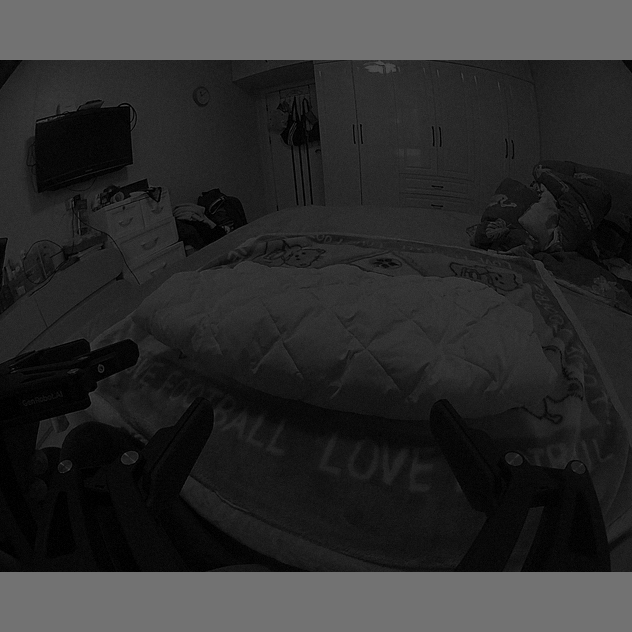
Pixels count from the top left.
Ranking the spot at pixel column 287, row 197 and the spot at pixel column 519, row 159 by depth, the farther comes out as the spot at pixel column 287, row 197.
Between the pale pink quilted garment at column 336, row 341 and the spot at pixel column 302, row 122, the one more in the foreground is the pale pink quilted garment at column 336, row 341.
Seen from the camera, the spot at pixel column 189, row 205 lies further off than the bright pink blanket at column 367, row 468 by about 1.6 metres.
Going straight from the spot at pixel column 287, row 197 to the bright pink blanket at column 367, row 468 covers 3.7 metres.
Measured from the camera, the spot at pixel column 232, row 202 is 2.3 metres away.
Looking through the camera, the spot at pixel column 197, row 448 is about 0.1 metres away.
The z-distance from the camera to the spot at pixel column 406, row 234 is 1.1 metres.
